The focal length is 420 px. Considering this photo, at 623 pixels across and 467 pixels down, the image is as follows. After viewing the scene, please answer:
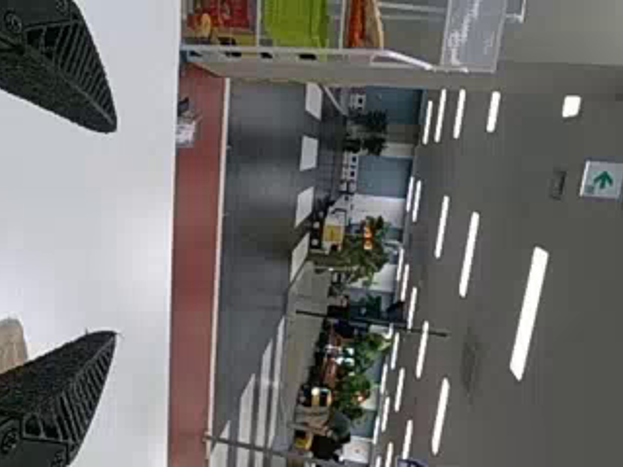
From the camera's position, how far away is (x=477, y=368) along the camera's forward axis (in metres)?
5.587

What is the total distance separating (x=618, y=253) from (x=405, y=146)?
978.4cm

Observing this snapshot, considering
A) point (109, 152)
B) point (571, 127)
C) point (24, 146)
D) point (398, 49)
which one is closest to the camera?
point (24, 146)

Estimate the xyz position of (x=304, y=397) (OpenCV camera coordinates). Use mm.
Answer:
(-174, 3704, 9497)

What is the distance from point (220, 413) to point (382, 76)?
3.191 meters

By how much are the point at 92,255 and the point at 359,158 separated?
1183.8 centimetres

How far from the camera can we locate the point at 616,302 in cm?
284.9

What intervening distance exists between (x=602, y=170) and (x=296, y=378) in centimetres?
712.4

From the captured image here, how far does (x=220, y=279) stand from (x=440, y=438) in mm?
5413

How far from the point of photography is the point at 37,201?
0.322 meters

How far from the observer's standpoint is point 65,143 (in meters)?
0.345

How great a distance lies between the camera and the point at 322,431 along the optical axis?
856.5 centimetres

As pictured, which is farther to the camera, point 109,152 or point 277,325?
point 277,325

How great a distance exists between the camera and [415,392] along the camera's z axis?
9434mm

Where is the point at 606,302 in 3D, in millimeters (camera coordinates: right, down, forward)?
(1969, 464, 2958)

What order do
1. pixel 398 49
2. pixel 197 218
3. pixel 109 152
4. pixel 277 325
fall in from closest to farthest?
pixel 109 152 < pixel 398 49 < pixel 197 218 < pixel 277 325

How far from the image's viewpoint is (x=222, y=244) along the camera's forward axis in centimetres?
341.8

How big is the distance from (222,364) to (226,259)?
3.315ft

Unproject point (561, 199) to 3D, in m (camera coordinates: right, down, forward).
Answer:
(2.147, -0.295, 3.779)

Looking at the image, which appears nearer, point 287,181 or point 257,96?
point 257,96

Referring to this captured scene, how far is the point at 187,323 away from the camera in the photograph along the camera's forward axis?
2888 mm

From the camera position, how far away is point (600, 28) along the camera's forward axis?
1.843m

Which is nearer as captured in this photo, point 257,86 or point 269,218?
point 257,86
